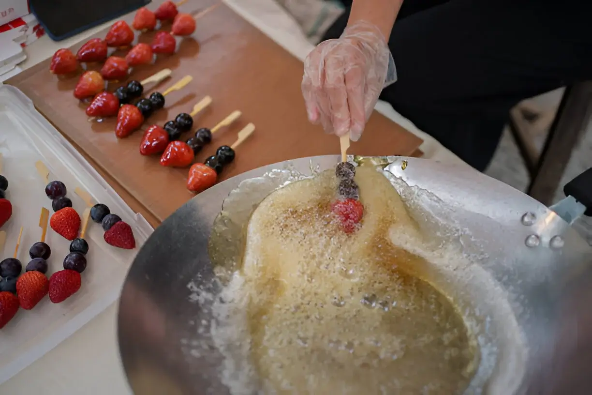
camera to the wooden skewer located at (x=44, y=222) distance pls
A rough figure will do.
Approximately 84 cm.

closest to cam between the fruit skewer located at (x=193, y=144) and the clear plastic glove located at (x=347, y=79)?
Pretty sure it's the clear plastic glove.

depth of pixel (x=451, y=45)
A rough figure will do.
It's roughly 95 cm from the lens.

Tell me the distance from the camera to the red strawberry located at (x=31, y=288). A rough figure will do.
The depth is 76 cm.

I'm checking: pixel (x=421, y=291) further than 170 cm from the camera? Reply YES or NO.
NO

What's the distance from my viewpoint to pixel (x=117, y=110)? A rough figure will do.
97 cm, roughly.

Pixel (x=216, y=156) is how far from the camera? A rough figure will do.
Roughly 90 cm from the viewpoint.

